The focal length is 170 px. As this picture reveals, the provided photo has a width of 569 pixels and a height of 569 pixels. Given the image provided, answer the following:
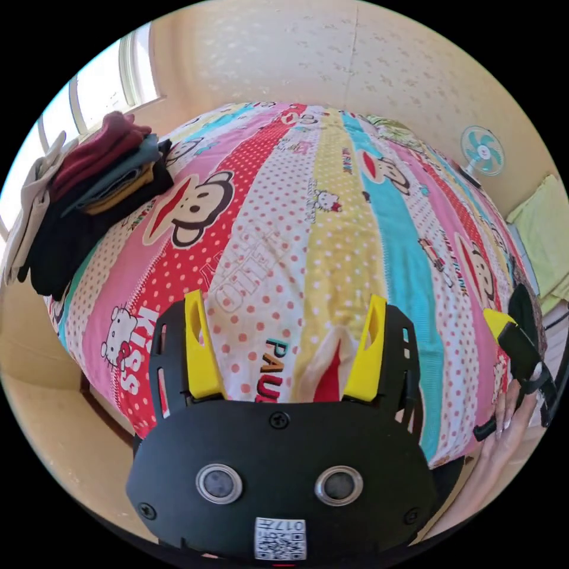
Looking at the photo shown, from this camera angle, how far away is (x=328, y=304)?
0.173 metres

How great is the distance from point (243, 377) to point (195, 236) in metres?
0.195

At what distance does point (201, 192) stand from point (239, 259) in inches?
7.44

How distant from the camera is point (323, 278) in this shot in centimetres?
18.5

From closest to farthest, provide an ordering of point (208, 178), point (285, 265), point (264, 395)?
point (264, 395), point (285, 265), point (208, 178)

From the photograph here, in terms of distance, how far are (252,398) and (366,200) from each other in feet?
1.097

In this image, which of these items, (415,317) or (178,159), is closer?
(415,317)

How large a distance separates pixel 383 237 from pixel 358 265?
75mm

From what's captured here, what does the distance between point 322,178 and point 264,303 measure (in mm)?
269

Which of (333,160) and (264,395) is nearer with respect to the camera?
(264,395)

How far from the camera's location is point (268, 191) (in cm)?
24.8

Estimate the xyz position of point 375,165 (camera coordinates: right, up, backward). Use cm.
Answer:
(22.7, 32.5, -32.3)

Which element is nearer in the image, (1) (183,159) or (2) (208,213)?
(2) (208,213)

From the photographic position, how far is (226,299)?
0.571 feet

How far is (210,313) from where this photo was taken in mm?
166

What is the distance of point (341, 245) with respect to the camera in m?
0.205

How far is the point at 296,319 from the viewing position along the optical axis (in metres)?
0.165

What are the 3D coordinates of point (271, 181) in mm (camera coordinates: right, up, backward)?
(-29, 196, -260)

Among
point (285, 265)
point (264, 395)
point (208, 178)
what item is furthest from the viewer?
point (208, 178)

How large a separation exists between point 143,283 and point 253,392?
0.199m

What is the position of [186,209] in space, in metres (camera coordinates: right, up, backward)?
(-0.174, 0.142, -0.238)

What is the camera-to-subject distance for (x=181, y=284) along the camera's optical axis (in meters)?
0.180

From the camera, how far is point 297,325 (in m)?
0.163
